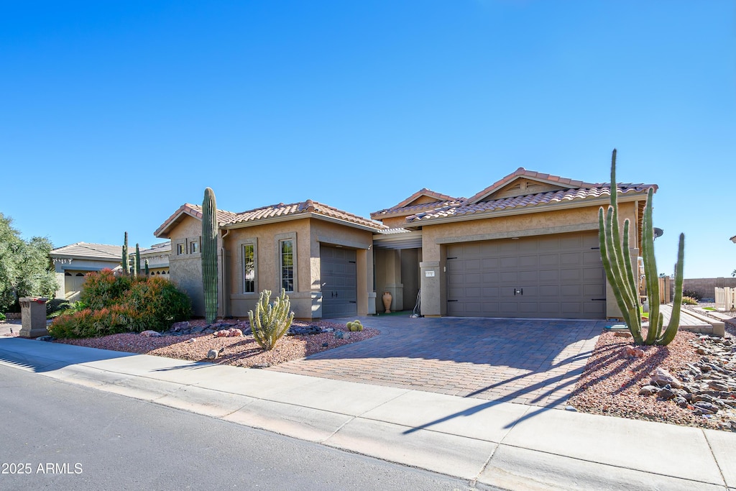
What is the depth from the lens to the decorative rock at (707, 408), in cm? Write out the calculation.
Opposite edges: (693, 407), (718, 408)
Physical size parallel to the image plane ≈ 28.1 cm
Size in the image = √((718 − 693)² + (408 − 407)²) = 25 px
Focal length ≈ 460 px
Depth = focal length × physical size / size in the image = 460 × 28.1 / 25 = 517.0 cm
